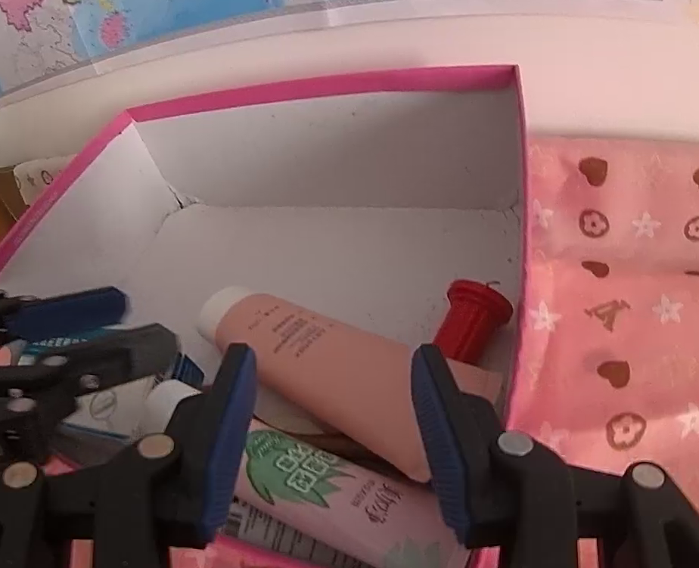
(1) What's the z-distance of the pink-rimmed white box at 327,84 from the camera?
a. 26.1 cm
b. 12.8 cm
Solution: a
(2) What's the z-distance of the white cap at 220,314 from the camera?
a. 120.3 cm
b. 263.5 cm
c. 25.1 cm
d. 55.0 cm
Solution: c
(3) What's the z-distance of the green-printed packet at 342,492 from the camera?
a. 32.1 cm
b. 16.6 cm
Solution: b
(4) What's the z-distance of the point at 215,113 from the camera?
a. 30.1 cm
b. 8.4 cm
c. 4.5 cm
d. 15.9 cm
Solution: a
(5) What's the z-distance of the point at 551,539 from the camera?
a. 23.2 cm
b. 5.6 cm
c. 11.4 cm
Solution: b
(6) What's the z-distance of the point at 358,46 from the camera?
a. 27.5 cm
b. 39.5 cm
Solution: a
